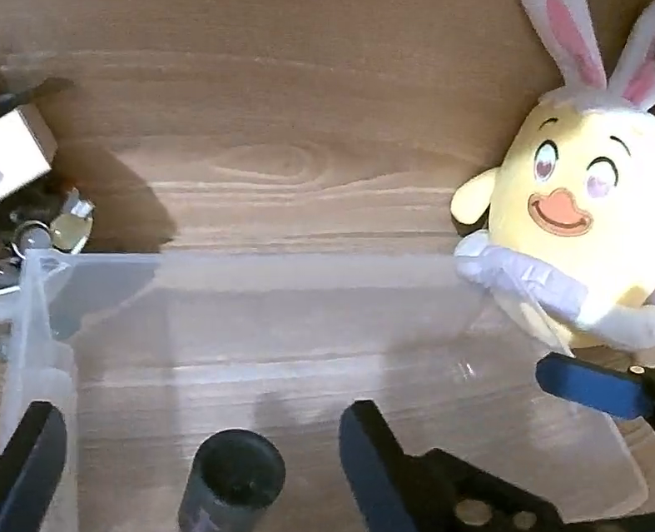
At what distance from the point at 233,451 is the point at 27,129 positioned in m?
0.170

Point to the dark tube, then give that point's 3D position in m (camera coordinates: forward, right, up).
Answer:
(230, 504), at (0.121, -0.023, -0.062)

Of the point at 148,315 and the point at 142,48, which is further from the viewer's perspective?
the point at 142,48

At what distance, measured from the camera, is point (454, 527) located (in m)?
0.073

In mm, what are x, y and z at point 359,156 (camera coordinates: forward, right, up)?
(360, 25, 77)

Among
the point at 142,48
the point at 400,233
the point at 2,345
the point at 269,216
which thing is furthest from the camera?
the point at 400,233

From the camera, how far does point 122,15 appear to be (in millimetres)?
239

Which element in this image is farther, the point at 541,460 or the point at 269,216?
the point at 269,216

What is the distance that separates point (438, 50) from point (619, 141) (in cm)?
13.6

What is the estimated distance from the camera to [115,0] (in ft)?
0.761

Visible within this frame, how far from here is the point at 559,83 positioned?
37.7 cm

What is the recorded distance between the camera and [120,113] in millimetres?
276

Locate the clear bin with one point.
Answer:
(288, 275)

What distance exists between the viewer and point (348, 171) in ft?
1.199

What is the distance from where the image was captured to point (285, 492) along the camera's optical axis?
8.86 inches

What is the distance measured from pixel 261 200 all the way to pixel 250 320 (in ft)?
0.402

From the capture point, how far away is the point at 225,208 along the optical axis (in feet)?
1.135

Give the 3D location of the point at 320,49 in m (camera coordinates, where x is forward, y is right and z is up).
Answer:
(0.297, 0.000, 0.133)
